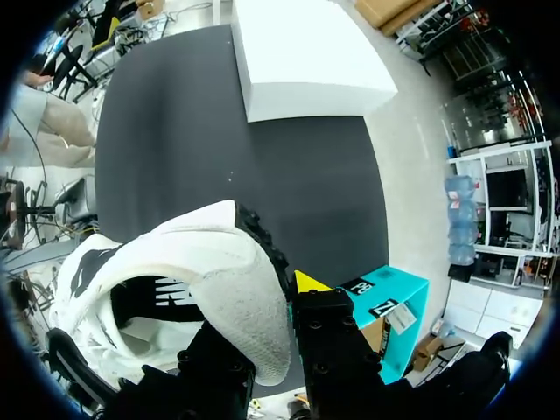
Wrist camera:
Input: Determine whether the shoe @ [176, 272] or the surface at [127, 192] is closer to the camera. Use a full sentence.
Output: Weighing the shoe @ [176, 272] against the surface at [127, 192] for camera distance, the nearer is the shoe @ [176, 272].
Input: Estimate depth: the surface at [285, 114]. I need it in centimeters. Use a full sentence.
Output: The camera sees the surface at [285, 114] at a depth of 35.4 centimeters.
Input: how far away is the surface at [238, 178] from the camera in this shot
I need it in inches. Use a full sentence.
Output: The distance between the lens and the surface at [238, 178] is 13.9 inches.
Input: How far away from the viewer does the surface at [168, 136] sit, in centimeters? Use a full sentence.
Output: Measured from the camera, the surface at [168, 136] is 31.9 centimeters away.
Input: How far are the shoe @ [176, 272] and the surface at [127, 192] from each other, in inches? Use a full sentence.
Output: In the real scene, the shoe @ [176, 272] and the surface at [127, 192] are separated by 14.8 inches, point to point.
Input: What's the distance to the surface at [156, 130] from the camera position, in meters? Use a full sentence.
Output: From where the picture was taken, the surface at [156, 130] is about 0.312 meters away.
